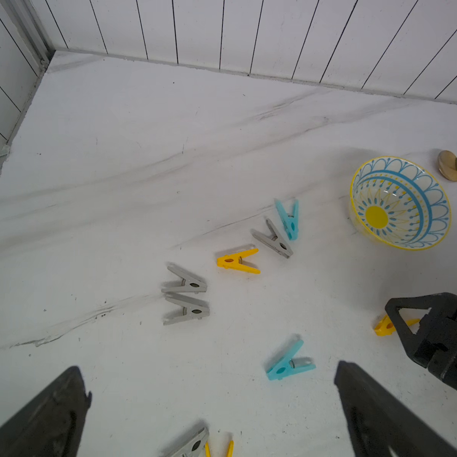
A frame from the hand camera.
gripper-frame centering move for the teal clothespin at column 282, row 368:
Right: 8.9 cm / down: 17.5 cm.
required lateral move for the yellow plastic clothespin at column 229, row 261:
Right.
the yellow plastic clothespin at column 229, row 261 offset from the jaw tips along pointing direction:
21.7 cm.
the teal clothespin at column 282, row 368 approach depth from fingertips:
13.0 cm.
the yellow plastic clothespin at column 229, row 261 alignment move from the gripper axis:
Right: 3.4 cm / down: 9.6 cm.
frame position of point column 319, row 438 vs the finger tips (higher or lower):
Lower.
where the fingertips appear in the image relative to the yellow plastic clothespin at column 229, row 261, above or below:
Below.
